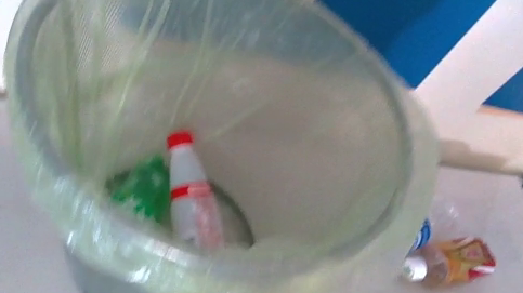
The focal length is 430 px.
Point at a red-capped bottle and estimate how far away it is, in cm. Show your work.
Location: (188, 197)
Endpoints: (172, 195), (211, 187)
Size in the image = sqrt((211 - 172)^2 + (195 - 187)^2) = 40 px
Actual size: about 4.3 cm
Distance from the camera = focal length * actual size / size in the image = 430 * 4.3 / 40 = 46.2 cm
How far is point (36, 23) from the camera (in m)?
0.246
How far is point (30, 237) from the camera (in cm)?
46.3
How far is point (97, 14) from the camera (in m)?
0.307
